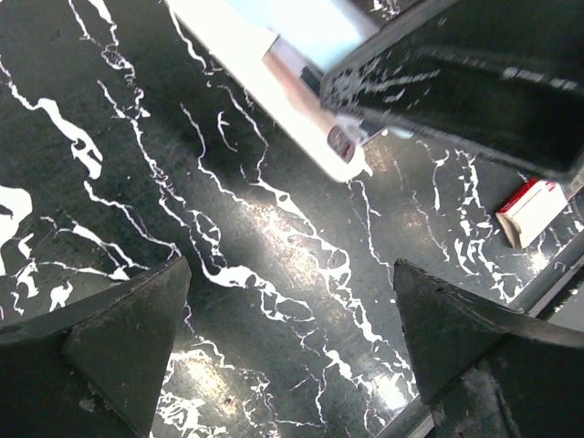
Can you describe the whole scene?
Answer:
The camera looks down on a shiny black surface with white marble-like veins. Black gripper parts show in the lower corners and at the upper right, where a dark shape partly covers a white and pale blue object. A small red and white item lies at the right, near a straight strip along the edge of the surface.
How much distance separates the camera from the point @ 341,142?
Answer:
14.4 cm.
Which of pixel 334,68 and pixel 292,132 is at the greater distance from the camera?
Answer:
Pixel 292,132.
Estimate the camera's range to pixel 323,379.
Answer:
26.5 cm.
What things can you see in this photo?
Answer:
A dark marbled surface with white veins, a pale object at the top, a small red and white item at the right, a straight edge strip at the lower right, and black gripper parts.
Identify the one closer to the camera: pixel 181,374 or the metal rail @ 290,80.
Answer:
The metal rail @ 290,80.
